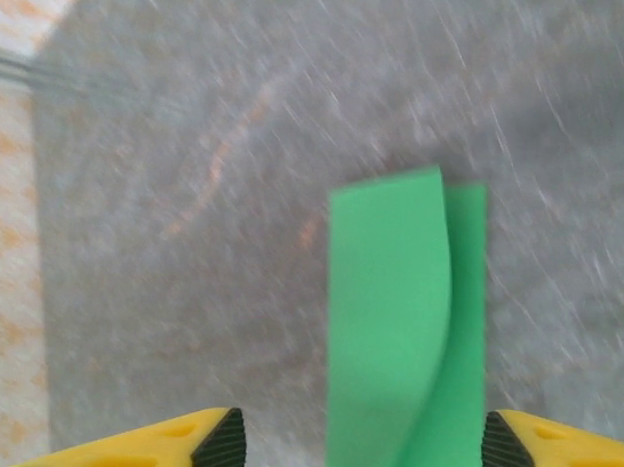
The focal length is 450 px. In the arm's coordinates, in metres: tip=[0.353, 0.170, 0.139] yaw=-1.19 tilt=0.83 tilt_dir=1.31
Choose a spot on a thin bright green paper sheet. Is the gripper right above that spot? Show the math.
Thin bright green paper sheet: pixel (407, 243)
Where the gripper would land: (556, 346)
Gap right in the image ≈ -0.072 m
Gap up in the image ≈ 0.045 m
Image right, in the arm's axes = (cos(yaw), sin(yaw)) = (cos(-1.19), sin(-1.19)) = (0.372, -0.928)
Image up, in the arm's axes = (-sin(yaw), cos(yaw)) = (0.928, 0.372)
Move = gap right · image right + gap up · image up = -0.072 · (0.372, -0.928) + 0.045 · (0.928, 0.372) = (0.015, 0.084) m
New position = tip + move = (0.353, 0.170) + (0.015, 0.084) = (0.368, 0.254) m
Length of the move = √(0.015² + 0.084²) = 0.085 m
Lined up (within 0.02 m)? 0.085 ≥ 0.02, so no
